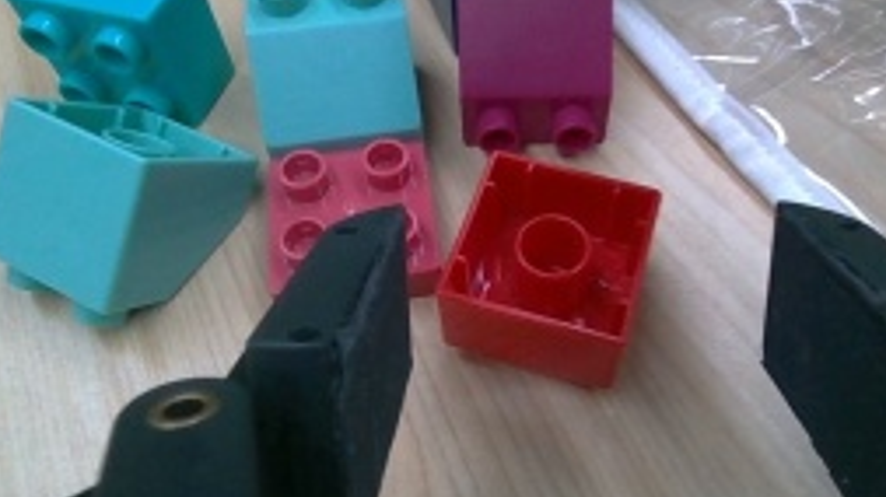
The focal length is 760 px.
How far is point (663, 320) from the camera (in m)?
0.146
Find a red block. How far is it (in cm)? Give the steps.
Position in the image: (548, 264)
Edges: (520, 366), (569, 169)
Size in the image = √((569 − 520)² + (366 − 169)²) = 203 px
Physical size ≈ 3.7 cm
Distance = focal length × physical size ÷ size in the image = 760 × 3.7 ÷ 203 = 13.9 cm
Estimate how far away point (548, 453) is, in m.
0.131
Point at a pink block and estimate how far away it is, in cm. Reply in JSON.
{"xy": [323, 183], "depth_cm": 14.7}
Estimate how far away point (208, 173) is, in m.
0.142
